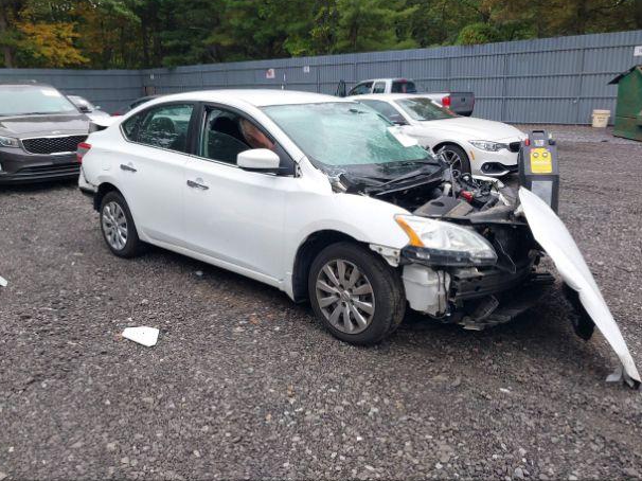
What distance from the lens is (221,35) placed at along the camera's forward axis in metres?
33.5

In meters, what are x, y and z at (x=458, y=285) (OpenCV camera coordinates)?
(0.85, 0.28, 3.64)

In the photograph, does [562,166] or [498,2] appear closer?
[562,166]

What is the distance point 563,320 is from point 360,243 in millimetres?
1773

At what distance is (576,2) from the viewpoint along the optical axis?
22.7 m

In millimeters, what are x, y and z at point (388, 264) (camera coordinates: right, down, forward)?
(436, 154, 3792)

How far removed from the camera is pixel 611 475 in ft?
9.22

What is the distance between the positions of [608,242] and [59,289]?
559 cm

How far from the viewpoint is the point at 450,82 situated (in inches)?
847

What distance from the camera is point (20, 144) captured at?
9.29 meters

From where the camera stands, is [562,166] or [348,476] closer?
[348,476]

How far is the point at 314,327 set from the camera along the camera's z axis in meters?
4.39

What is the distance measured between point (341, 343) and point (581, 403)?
1551 mm

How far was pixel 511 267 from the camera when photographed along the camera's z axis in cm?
385

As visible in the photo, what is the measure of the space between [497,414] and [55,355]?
290cm

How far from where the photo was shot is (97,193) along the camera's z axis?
20.1ft

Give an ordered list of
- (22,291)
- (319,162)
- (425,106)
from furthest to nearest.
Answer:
(425,106) → (22,291) → (319,162)

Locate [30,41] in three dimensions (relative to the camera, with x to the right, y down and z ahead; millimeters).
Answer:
(-14462, -9879, 29149)

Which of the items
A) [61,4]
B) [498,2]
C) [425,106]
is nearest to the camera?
[425,106]

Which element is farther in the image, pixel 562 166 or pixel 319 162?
pixel 562 166

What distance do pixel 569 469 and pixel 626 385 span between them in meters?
0.96

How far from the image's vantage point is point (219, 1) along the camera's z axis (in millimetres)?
32237

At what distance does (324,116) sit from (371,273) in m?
1.75
